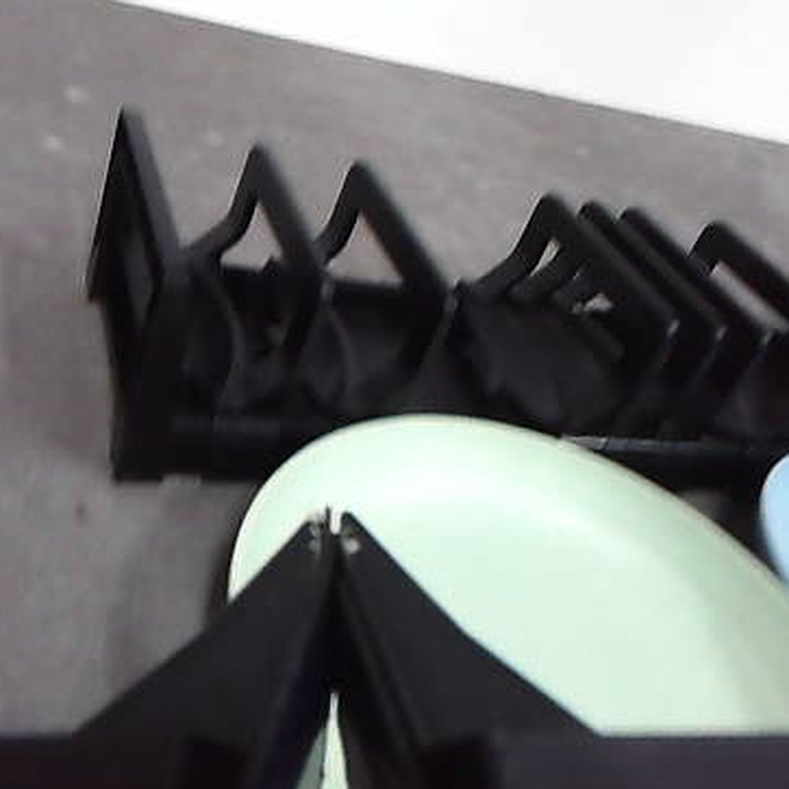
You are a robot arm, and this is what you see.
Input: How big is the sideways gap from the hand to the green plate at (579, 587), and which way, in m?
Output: 0.086 right
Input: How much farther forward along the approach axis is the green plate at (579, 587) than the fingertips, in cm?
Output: 17.8
